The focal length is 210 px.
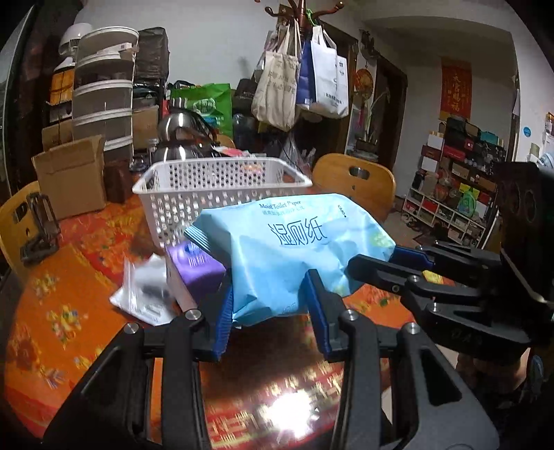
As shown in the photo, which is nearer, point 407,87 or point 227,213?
point 227,213

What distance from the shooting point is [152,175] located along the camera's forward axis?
0.381m

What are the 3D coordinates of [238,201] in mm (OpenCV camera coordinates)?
(-52, -27, 328)

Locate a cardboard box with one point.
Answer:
(72, 176)

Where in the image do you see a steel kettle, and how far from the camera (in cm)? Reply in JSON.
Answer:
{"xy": [180, 135], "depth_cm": 51.3}

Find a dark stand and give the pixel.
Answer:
(39, 248)

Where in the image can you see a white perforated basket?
(221,187)

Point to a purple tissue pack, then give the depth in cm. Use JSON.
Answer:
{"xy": [197, 266], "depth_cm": 18.6}

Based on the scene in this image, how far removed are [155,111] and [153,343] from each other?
1.149m

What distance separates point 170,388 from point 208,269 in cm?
15.0

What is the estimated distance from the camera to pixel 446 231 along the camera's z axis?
6.437ft

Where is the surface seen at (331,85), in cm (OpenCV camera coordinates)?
(28.6, -63.8, 84.8)

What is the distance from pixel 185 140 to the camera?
0.528m

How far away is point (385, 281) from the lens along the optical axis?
0.380ft

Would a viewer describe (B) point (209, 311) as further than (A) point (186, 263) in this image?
No

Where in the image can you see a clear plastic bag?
(145, 290)

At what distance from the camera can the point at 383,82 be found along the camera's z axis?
6.859ft

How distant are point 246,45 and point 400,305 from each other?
6.003 feet

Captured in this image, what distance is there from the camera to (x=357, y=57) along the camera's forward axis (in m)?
1.721

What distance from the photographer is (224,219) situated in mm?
125

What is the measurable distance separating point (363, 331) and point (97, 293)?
0.355 meters

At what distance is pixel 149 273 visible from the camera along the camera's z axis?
24.2cm
